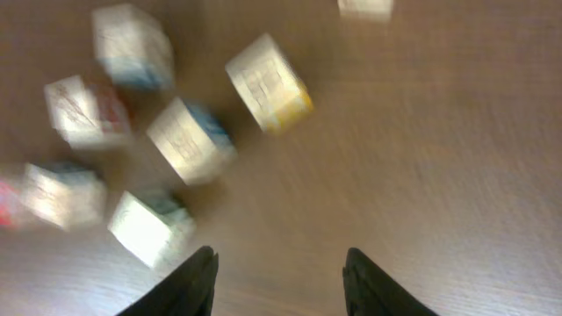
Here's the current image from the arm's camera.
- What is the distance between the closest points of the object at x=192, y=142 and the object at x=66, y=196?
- 5.2 centimeters.
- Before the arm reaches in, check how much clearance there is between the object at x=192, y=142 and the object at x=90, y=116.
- 1.7 centimeters.
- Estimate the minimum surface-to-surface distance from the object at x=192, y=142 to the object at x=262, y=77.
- 2.4 centimeters.
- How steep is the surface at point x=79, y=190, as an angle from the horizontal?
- 89°.
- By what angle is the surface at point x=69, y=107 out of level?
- 2°.
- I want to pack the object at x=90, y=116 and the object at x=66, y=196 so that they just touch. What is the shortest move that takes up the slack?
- 1.2 centimeters.
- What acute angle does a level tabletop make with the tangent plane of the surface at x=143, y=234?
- 3°.
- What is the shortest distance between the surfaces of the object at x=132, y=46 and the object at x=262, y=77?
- 4.1 centimeters.
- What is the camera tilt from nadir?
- 14°.
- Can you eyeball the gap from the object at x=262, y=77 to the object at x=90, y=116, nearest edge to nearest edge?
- 8.3 centimeters.
